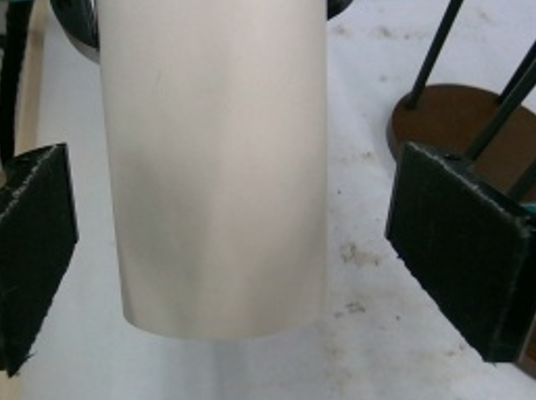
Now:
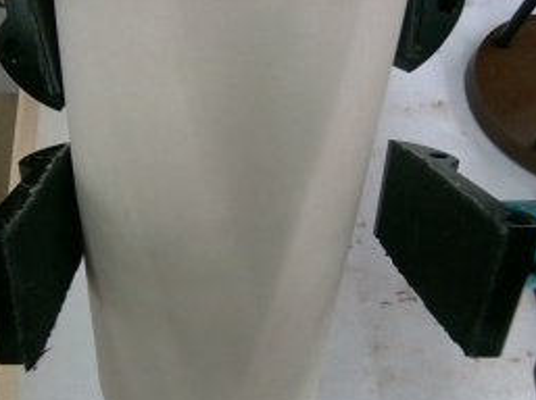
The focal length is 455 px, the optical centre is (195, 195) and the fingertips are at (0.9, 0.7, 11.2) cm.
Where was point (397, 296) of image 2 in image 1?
[348, 308]
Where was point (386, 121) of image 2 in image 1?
[330, 169]
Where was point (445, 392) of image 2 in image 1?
[395, 385]
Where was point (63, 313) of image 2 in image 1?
[49, 319]
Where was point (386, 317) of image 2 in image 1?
[340, 326]
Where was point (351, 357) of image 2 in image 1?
[314, 361]
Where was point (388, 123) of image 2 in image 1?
[331, 172]
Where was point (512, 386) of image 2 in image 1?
[450, 375]
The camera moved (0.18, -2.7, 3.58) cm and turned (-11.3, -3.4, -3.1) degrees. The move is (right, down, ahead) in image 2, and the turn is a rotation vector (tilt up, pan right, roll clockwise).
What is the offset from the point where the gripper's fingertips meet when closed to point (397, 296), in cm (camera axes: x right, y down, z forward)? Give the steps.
Match in image 1: (348, 308)
Lens distortion: small
Without the rotation = (348, 308) rotated by (11.3, 3.4, 3.1) degrees = (370, 226)
Parallax in y = 226 - 296 = -70 px
Pixels from centre = 226 - 195 = 31 px
Depth = (focal length * move down - pixels from centre * move ahead) / parallax = (455 * (-2.7) - 31 * 3.58) / (-70) = (-1228.5 - 110.98) / (-70) = -1339.48 / (-70) = 19.1 cm
Right of the camera = (x - centre x) * depth / focal length = (397 - 195) * 19.1 / 455 = 8.5 cm
Down from the camera = (y - centre y) * depth / focal length = (296 - 195) * 19.1 / 455 = 4.2 cm
Offset = (right, down, depth) - fingertips = (8.5, 4.2, 19.1) - (0.9, 0.7, 11.2) = (7.6, 3.5, 7.9) cm
Would closing now pinch that exact spot? no
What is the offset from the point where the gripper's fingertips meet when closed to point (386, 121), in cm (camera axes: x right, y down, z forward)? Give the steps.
Match in image 1: (330, 169)
Lens distortion: small
Without the rotation = (330, 169) rotated by (11.3, 3.4, 3.1) degrees = (368, 84)
Parallax in y = 84 - 121 = -37 px
Pixels from centre = 84 - 195 = -111 px
Depth = (focal length * move down - pixels from centre * move ahead) / parallax = (455 * (-2.7) - (-111) * 3.58) / (-37) = (-1228.5 - (-397.38)) / (-37) = -831.12 / (-37) = 22.5 cm
Right of the camera = (x - centre x) * depth / focal length = (386 - 195) * 22.5 / 455 = 9.4 cm
Down from the camera = (y - centre y) * depth / focal length = (121 - 195) * 22.5 / 455 = -3.7 cm
Offset = (right, down, depth) - fingertips = (9.4, -3.7, 22.5) - (0.9, 0.7, 11.2) = (8.5, -4.4, 11.3) cm
Would closing now pinch that exact spot? no
